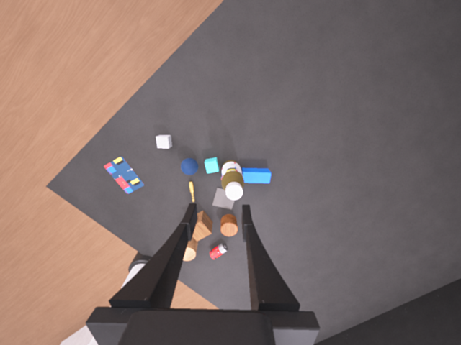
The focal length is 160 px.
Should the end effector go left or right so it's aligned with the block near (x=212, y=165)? Left
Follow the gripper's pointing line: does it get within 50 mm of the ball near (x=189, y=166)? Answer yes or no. No
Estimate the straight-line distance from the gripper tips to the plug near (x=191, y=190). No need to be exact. 11 in
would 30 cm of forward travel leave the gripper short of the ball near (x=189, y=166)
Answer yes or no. No
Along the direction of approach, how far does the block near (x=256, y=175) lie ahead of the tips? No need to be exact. 9 in
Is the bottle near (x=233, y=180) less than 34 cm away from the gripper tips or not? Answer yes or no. Yes
